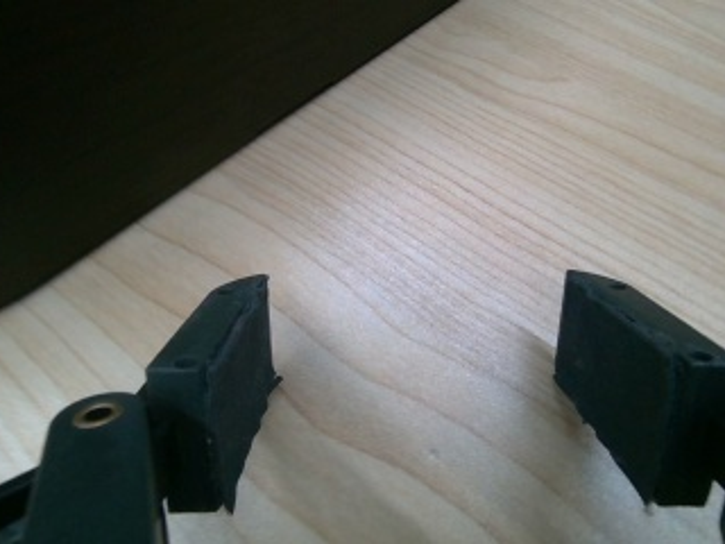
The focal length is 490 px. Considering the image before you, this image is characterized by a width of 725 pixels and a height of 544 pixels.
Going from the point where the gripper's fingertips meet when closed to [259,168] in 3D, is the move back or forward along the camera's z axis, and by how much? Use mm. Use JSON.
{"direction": "forward", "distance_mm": 26}

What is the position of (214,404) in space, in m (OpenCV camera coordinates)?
(-0.019, 0.017, 0.064)

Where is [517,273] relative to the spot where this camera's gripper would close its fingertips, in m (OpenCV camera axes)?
(0.026, -0.006, 0.005)

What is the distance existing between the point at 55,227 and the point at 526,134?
0.406ft

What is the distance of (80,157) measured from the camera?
107 millimetres

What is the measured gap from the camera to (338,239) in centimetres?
12.4

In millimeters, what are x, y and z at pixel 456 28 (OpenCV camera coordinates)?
(32, -84, 168)

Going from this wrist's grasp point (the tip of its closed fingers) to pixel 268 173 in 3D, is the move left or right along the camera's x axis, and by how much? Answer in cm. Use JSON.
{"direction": "left", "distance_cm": 3.7}

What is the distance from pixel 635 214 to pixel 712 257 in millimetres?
20

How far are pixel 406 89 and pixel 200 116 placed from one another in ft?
0.210

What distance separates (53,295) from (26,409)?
28 mm

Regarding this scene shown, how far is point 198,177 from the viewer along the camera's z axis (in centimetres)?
13.6

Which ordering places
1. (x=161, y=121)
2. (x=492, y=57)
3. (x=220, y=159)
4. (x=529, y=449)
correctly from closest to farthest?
(x=529, y=449) < (x=161, y=121) < (x=220, y=159) < (x=492, y=57)

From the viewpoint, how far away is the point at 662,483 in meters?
0.065

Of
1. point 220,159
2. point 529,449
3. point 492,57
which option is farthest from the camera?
point 492,57

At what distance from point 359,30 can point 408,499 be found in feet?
0.417

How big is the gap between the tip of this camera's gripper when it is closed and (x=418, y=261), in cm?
1.2

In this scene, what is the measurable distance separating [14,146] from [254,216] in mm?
52

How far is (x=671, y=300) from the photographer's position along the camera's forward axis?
11.1 cm

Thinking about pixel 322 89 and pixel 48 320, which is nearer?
pixel 48 320

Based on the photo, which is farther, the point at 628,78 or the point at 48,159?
the point at 628,78

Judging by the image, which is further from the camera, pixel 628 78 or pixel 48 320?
pixel 628 78

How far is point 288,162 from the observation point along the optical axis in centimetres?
13.9

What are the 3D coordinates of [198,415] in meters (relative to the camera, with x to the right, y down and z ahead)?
(-0.021, 0.018, 0.063)

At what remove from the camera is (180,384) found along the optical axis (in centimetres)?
6.3

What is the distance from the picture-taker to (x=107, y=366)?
0.110 meters

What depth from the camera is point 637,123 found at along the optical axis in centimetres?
14.1
